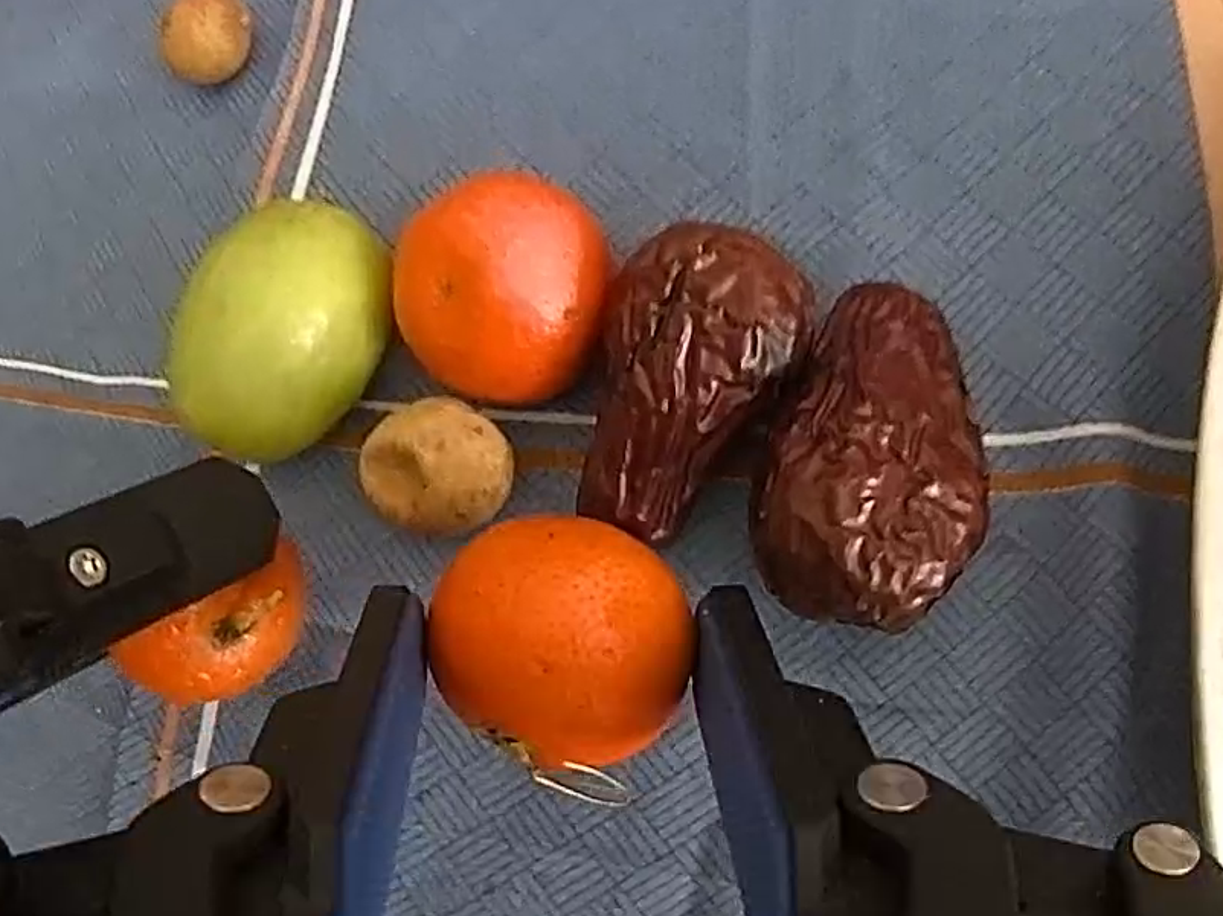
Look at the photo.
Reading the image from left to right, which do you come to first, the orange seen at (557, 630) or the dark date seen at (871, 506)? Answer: The orange.
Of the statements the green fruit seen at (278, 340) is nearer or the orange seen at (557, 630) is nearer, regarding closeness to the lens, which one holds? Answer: The orange is nearer.
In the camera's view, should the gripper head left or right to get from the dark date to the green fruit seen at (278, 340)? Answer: Left.
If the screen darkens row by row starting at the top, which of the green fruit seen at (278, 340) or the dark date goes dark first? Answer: The green fruit.
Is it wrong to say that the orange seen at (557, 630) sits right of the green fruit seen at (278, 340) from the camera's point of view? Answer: No.
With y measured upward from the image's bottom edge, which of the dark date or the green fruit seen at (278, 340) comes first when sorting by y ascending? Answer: The dark date.
